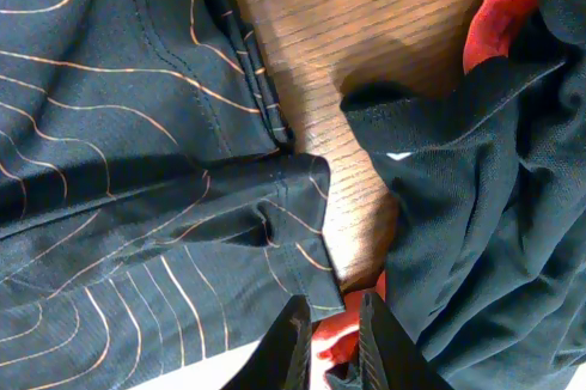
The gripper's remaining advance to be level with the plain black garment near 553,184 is 2.6 inches.
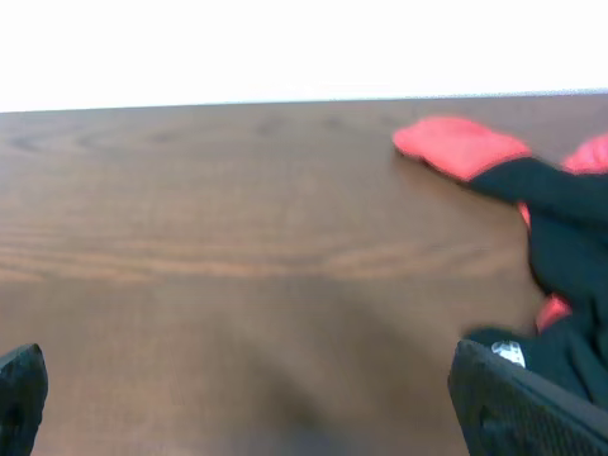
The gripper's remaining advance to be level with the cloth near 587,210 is 10.2 inches.
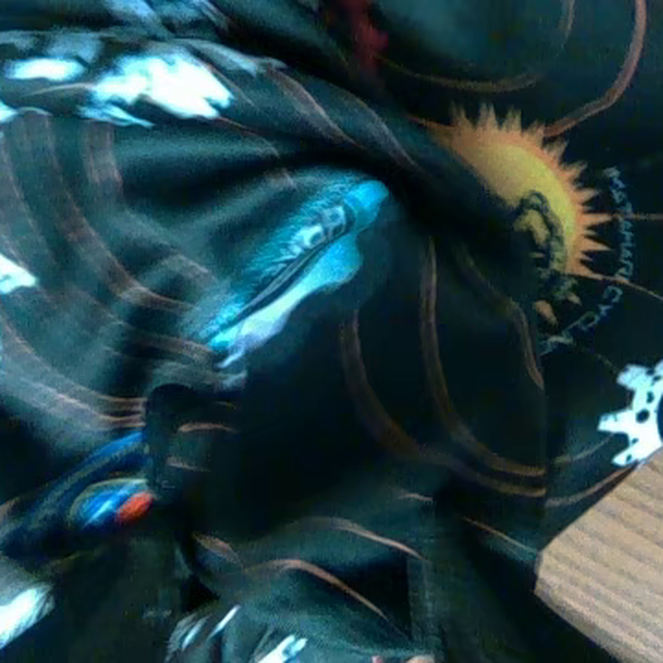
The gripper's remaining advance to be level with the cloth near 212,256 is 1.2 inches.
